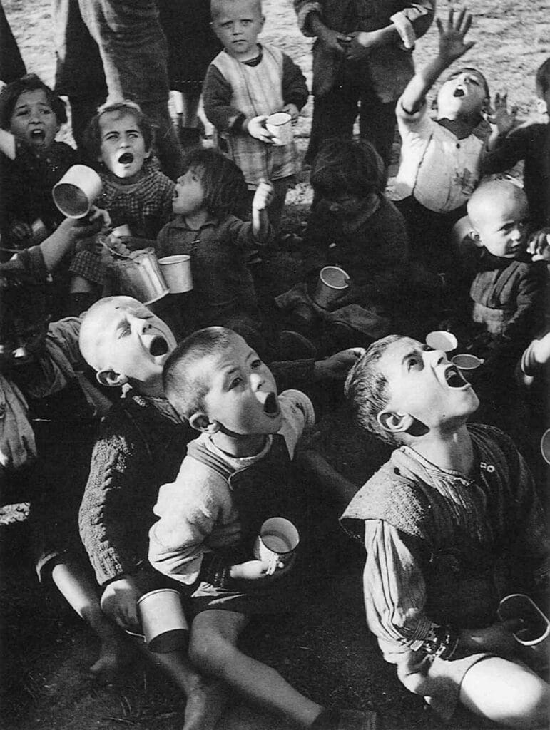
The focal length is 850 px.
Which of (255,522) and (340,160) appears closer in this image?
(255,522)

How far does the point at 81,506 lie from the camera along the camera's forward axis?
74.0 inches

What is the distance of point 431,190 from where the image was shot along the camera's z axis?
2.50 m

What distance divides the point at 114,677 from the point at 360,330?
3.67 feet

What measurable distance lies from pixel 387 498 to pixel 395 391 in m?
0.22

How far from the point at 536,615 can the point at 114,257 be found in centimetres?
134

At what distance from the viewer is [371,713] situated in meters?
1.69

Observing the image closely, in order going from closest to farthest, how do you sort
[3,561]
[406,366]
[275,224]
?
1. [406,366]
2. [3,561]
3. [275,224]

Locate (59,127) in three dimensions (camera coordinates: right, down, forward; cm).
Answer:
(-62, -68, 243)

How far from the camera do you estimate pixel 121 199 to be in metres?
2.35

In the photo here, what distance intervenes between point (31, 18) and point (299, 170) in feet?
3.01

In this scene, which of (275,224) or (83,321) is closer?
(83,321)

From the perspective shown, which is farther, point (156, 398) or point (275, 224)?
point (275, 224)

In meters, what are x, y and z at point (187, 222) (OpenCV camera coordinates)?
(-0.24, -0.40, 2.37)

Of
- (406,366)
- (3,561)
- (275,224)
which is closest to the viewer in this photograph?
(406,366)

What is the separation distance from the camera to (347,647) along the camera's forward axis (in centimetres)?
185

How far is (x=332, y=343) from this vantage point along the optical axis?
2385mm

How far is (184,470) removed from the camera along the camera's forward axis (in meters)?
1.78

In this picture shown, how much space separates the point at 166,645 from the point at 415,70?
1708 mm

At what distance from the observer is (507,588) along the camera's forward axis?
1767 millimetres

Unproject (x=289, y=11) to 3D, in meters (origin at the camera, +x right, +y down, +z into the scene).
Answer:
(0.04, -1.02, 2.45)

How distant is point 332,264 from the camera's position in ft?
8.13

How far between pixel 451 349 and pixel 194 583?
2.89 ft
